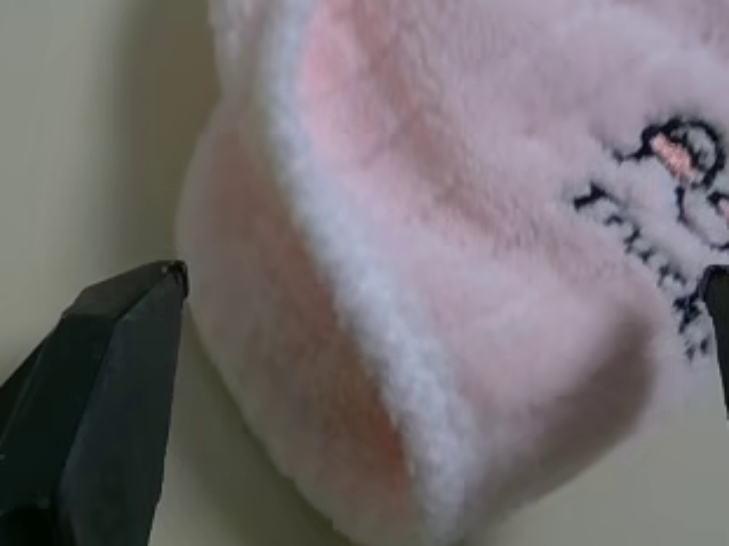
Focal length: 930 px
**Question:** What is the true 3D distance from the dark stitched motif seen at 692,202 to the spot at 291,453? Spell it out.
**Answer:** seventy-three millimetres

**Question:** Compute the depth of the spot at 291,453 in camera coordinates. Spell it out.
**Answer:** one hundred twenty-nine millimetres

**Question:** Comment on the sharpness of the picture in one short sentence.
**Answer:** The picture is somewhat soft and blurry.

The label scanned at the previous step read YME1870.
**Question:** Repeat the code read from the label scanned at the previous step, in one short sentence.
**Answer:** The scanned label read YME1870.

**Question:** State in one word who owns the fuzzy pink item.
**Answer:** Unknown

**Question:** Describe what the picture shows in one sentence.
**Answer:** A soft pink plush item with a fuzzy white trim and dark embroidery lies on a plain pale surface, with dark gripper fingers at the left and right edges.

